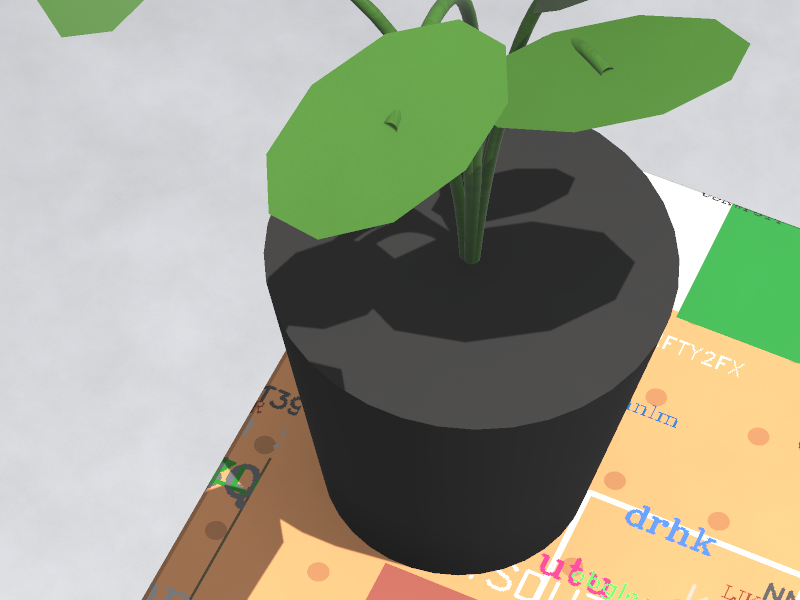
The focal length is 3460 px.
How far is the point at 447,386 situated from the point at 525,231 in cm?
6.5

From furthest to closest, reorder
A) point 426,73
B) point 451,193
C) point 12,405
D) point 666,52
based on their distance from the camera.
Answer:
1. point 12,405
2. point 451,193
3. point 666,52
4. point 426,73

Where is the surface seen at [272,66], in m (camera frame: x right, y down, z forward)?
(-0.079, -0.144, 2.133)

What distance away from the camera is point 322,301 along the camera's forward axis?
1076mm

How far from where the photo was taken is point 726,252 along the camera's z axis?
1239 mm

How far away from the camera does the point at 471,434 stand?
1.053 meters

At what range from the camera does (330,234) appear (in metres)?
0.829

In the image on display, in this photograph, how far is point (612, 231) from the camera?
1096mm

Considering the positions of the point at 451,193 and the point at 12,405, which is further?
the point at 12,405

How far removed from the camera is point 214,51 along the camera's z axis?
2139mm

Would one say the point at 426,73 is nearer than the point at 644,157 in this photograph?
Yes

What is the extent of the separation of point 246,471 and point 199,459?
2.584 ft

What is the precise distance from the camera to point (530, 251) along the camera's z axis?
1090 mm

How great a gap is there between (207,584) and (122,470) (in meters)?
0.811

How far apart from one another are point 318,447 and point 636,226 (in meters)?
0.130

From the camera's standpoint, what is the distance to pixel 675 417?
119.7 cm

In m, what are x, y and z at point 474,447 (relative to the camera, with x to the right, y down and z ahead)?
(0.023, 0.045, 1.062)

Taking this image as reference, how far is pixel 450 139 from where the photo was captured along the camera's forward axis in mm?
846

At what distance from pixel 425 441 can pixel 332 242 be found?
0.073m

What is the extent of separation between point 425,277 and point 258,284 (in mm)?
958

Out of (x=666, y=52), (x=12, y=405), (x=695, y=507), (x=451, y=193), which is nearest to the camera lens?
(x=666, y=52)

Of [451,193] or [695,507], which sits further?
[695,507]

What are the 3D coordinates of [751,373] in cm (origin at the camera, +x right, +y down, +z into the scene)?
(12.3, 2.6, 120.9)
